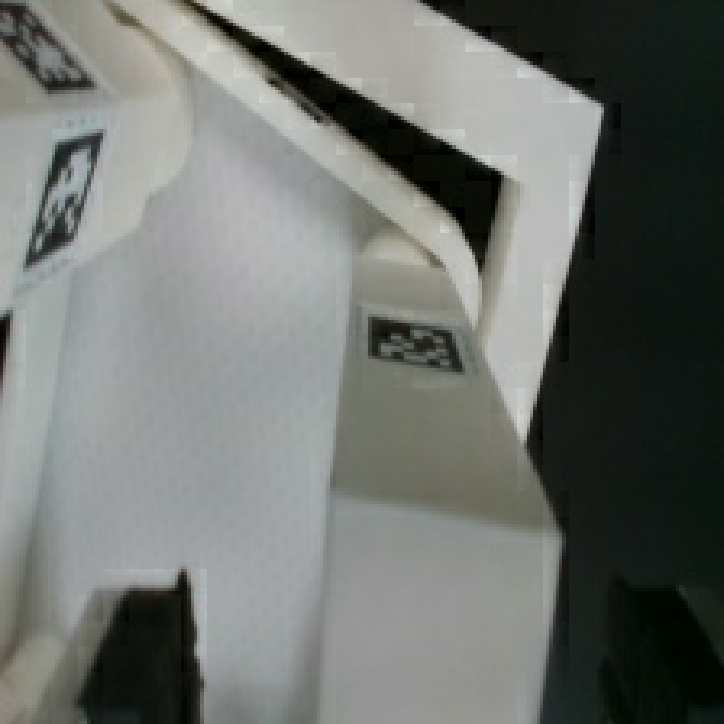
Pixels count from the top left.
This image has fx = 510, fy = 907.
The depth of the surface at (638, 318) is 20.7 cm.
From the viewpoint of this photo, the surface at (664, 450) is 21.5 cm away.
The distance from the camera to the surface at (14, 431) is 20.5 cm.
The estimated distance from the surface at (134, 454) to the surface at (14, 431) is 4.4 cm.
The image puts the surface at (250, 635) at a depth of 23.3 cm.
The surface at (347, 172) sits 17.5 cm from the camera.
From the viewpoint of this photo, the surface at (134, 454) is 22.2 cm away.
